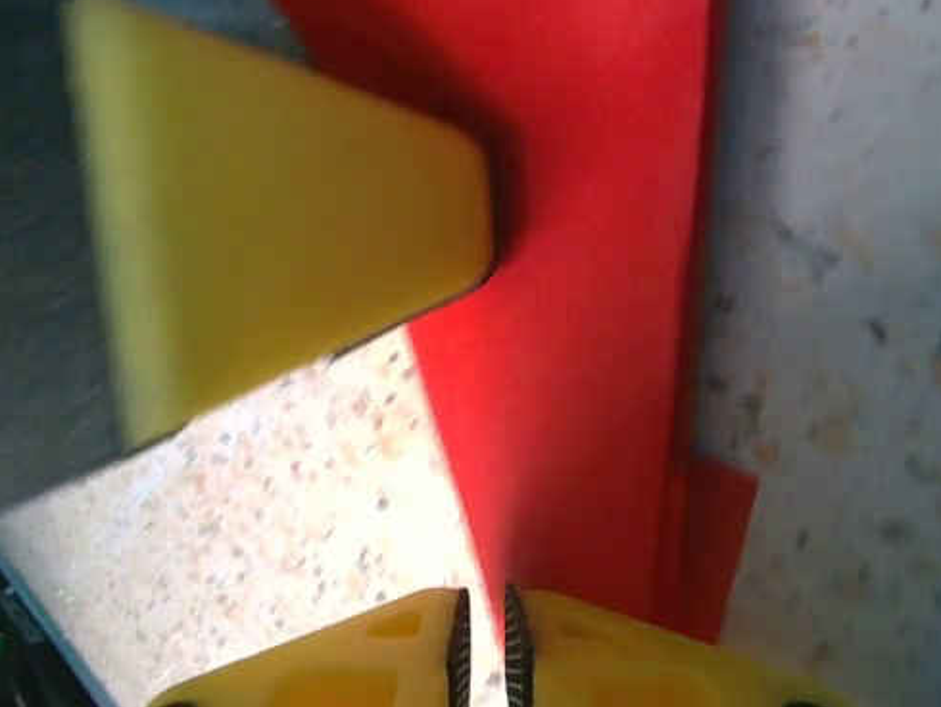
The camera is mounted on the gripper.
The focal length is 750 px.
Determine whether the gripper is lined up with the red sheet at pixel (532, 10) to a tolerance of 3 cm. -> no
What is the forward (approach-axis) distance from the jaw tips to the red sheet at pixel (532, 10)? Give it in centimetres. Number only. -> 1.1
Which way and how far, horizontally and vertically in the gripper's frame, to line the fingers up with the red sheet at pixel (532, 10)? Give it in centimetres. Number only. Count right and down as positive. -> 0.4, -6.9
